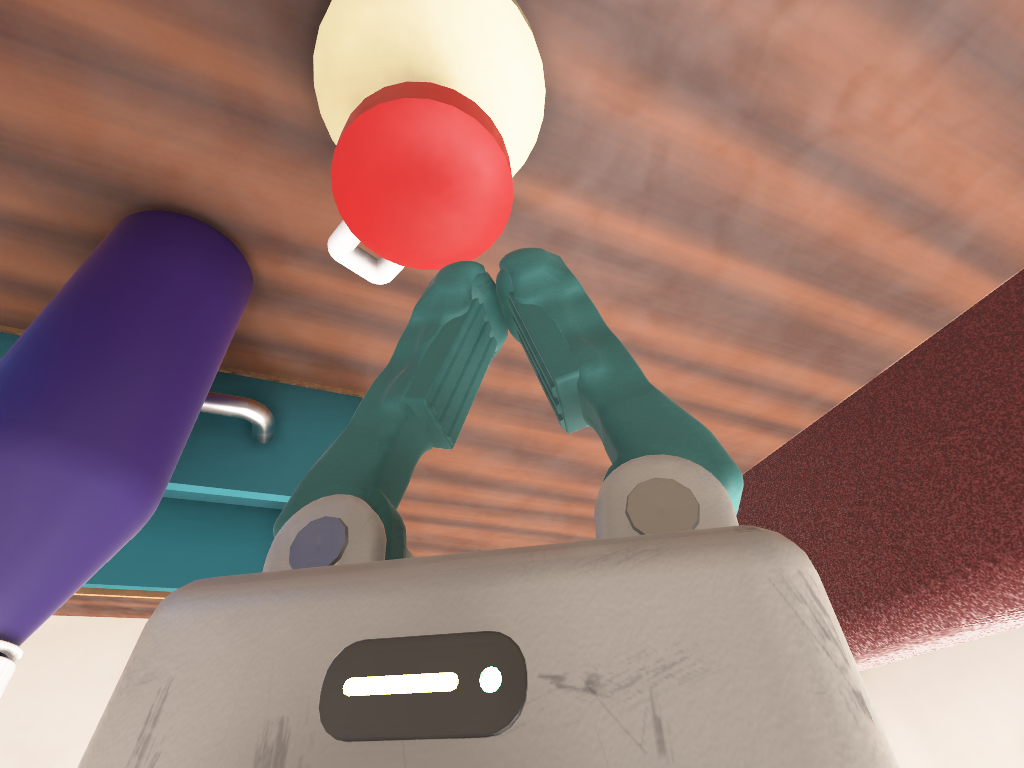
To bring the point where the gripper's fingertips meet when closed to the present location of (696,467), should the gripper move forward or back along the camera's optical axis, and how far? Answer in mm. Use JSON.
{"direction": "back", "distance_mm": 53}

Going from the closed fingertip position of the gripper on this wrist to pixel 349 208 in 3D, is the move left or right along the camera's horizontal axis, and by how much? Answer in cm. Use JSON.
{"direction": "left", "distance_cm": 4.5}

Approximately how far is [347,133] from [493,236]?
49 millimetres

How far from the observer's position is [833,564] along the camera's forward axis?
1.000 metres

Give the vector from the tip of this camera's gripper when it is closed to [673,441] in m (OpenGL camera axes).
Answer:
(0.026, -0.032, 0.048)

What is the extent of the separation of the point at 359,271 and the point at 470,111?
6.2cm

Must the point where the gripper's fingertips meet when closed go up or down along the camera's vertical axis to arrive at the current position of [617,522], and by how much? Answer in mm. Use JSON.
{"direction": "down", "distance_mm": 41}

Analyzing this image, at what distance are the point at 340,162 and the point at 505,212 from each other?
0.156ft

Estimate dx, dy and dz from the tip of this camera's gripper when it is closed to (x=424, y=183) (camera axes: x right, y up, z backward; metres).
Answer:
(-0.022, 0.032, -0.014)

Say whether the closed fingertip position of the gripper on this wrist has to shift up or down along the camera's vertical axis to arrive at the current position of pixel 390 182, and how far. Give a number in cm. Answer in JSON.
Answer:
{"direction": "up", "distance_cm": 3.2}

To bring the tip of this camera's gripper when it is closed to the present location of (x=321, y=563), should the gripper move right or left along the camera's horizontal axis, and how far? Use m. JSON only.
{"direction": "left", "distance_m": 0.025}

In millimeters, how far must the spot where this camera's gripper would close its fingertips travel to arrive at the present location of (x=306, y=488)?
64

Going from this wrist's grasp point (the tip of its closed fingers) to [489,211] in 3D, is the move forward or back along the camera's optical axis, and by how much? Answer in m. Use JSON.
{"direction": "forward", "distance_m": 0.022}

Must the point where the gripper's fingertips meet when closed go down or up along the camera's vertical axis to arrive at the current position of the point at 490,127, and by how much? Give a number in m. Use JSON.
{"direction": "up", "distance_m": 0.047}

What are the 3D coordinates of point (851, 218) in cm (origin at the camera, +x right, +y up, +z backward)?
(18.8, 9.2, -27.2)

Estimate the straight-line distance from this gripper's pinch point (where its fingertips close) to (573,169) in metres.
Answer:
0.148

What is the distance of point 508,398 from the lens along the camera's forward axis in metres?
0.368

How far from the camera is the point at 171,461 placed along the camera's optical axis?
19.2cm

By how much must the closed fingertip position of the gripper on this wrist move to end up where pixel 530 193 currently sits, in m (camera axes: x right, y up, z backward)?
(0.012, 0.073, -0.126)

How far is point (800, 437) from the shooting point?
3.695 ft
